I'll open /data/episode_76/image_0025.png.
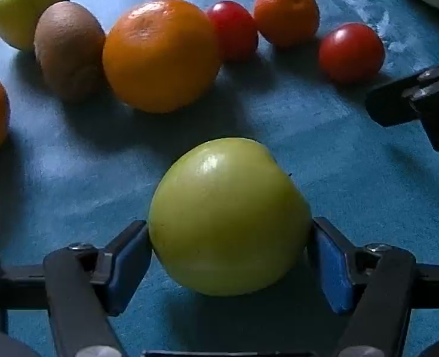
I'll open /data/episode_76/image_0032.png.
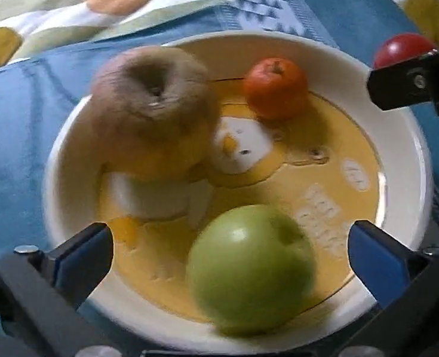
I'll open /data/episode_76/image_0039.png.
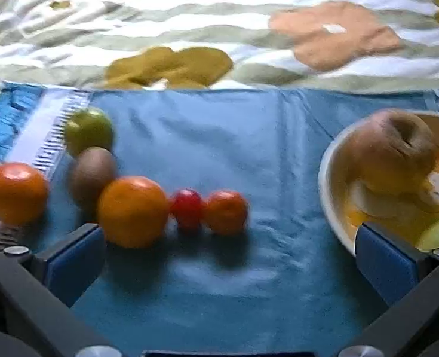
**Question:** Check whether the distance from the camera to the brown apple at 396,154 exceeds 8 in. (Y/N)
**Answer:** Y

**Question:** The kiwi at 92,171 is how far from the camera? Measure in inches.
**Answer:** 14.6

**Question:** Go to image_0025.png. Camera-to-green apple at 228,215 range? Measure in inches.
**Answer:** 5.1

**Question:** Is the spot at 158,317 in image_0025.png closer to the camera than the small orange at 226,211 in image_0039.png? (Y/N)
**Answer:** Y

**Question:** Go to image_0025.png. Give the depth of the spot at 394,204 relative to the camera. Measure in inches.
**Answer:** 7.2

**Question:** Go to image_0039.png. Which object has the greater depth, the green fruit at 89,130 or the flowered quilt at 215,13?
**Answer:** flowered quilt

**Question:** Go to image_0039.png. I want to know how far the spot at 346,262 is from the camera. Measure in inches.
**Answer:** 13.2

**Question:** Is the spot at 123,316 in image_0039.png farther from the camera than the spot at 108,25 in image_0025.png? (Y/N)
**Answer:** Y

